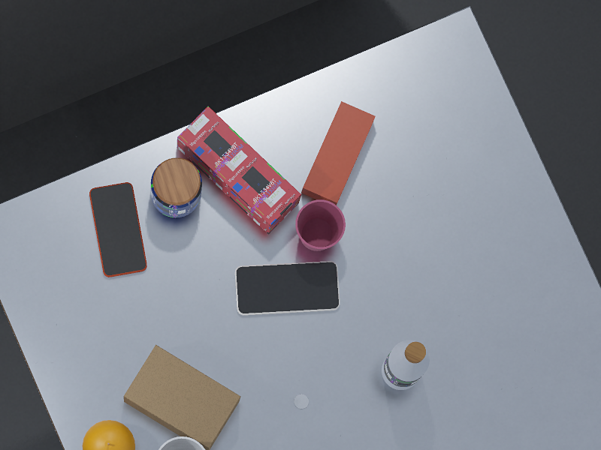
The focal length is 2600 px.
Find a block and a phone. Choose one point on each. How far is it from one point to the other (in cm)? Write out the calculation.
Block: at (338, 154), depth ≈ 404.1 cm
Phone: at (118, 229), depth ≈ 403.5 cm
Gap across the image ≈ 36.1 cm
Depth gap = 404.1 − 403.5 = 0.6 cm
Straight-line distance = √(gap across the image² + depth gap²) = √(36.1² + 0.6²) = 36.1 cm
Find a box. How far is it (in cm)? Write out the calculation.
Location: (238, 169)
Edges: (190, 124), (286, 215)
Size in the image = √((286 − 190)² + (215 − 124)²) = 132 px
Real size ≈ 20.4 cm
Depth = focal length × real size ÷ size in the image = 2600 × 20.4 ÷ 132 = 401.8 cm
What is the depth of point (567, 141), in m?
4.90
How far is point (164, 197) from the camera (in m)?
3.95
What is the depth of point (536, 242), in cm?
407.7
